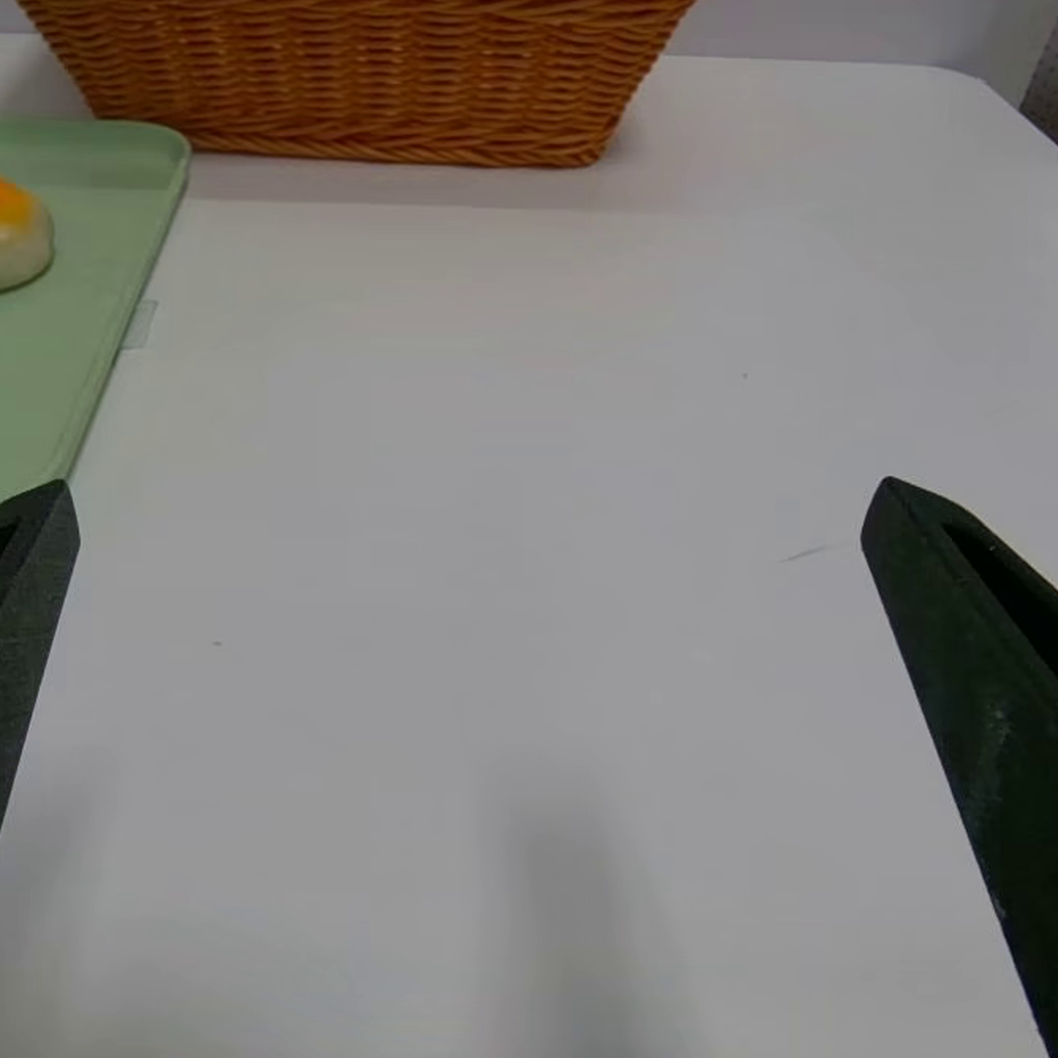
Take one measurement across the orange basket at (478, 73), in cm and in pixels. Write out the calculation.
Physical size ≈ 23.6 cm
Edges: (70, 73), (644, 73)
Size in pixels = 644 − 70 = 574 px
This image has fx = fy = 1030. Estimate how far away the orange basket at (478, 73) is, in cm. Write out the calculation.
Depth = focal length × physical size ÷ size in pixels = 1030 × 23.6 ÷ 574 = 42.3 cm
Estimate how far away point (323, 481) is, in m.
0.287
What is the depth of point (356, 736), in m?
0.224
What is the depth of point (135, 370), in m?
0.325
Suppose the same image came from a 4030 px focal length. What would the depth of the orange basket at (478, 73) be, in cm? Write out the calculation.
Depth = focal length × physical size ÷ size in pixels = 4030 × 23.6 ÷ 574 = 165.7 cm
